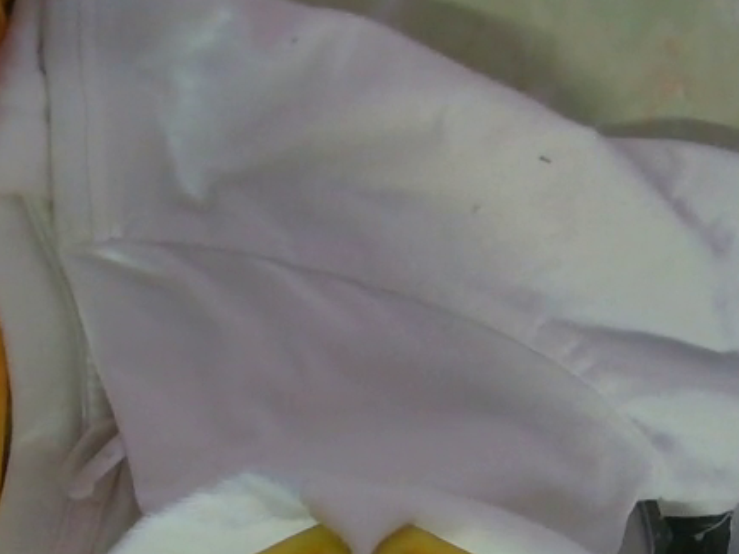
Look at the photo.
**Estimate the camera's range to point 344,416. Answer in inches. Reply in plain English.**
Relative to the camera, point 344,416 sits at a depth of 8.5 in.

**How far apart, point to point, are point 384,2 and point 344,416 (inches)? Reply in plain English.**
The straight-line distance between point 384,2 and point 344,416 is 5.0 in.

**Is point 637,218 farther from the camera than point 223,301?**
Yes.

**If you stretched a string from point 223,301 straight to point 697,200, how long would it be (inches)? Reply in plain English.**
The straight-line distance between point 223,301 and point 697,200 is 6.6 in.

